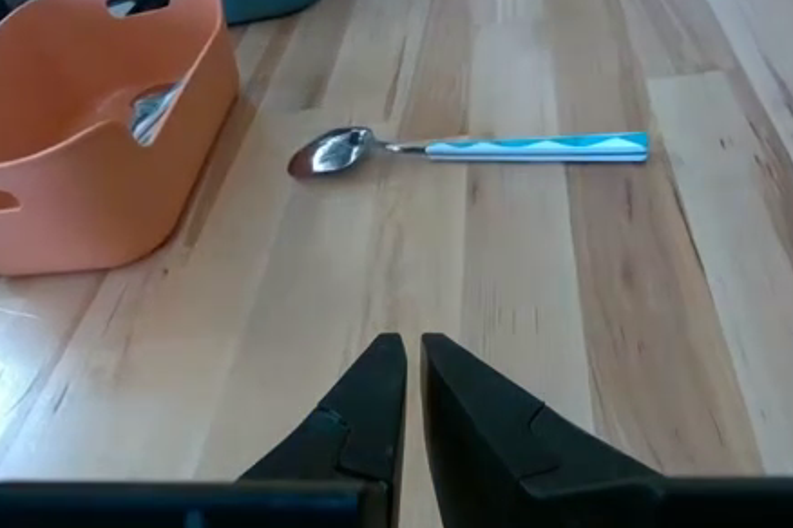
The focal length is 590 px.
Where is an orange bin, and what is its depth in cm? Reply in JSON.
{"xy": [53, 91], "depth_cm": 39.2}
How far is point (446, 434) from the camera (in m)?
0.084
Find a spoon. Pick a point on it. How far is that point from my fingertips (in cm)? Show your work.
Where the fingertips would meet: at (415, 362), depth ≈ 11.0 cm
Spoon: at (334, 152), depth ≈ 30.7 cm
Forward = object depth - fingertip depth = 30.7 - 11.0 = 19.7 cm
Right of the fingertips ≈ -2.4 cm
Down from the fingertips ≈ -7.5 cm
Distance = sqrt(forward^2 + right^2 + down^2) = sqrt(19.7^2 + (-2.4)^2 + (-7.5)^2) = 21.2 cm
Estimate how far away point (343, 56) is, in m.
0.390
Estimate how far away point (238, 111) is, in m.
0.375
